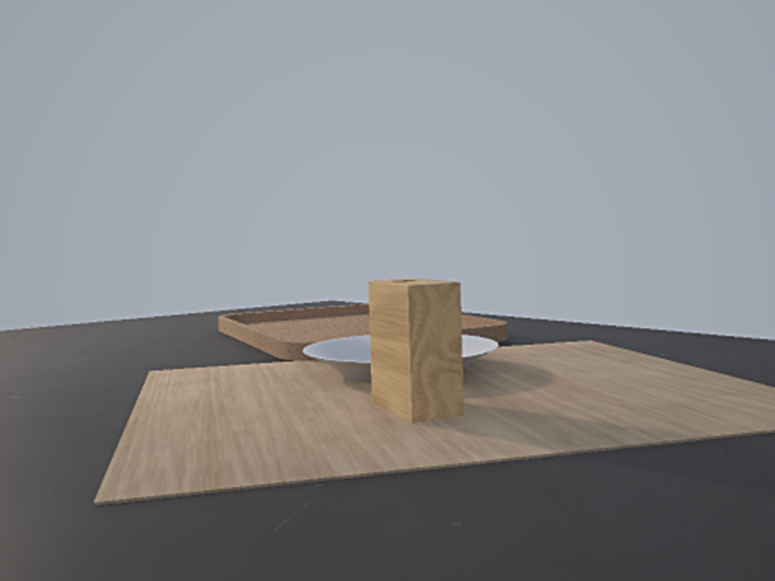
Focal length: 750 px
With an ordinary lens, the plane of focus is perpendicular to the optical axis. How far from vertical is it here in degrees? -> 4
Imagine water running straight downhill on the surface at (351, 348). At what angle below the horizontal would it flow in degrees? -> 29
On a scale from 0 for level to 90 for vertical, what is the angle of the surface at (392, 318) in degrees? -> 90
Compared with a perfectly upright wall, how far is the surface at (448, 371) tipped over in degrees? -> 0
